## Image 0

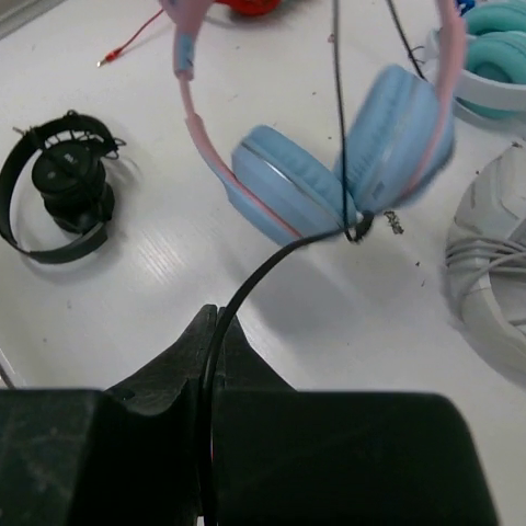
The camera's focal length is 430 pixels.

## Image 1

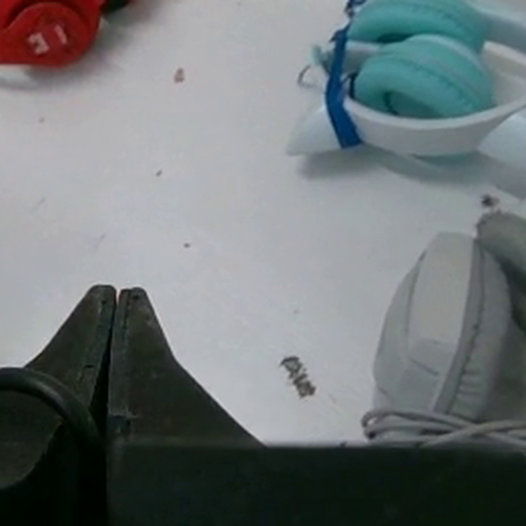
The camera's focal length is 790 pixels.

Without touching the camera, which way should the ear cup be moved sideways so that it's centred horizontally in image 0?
left

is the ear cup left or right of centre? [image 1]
right

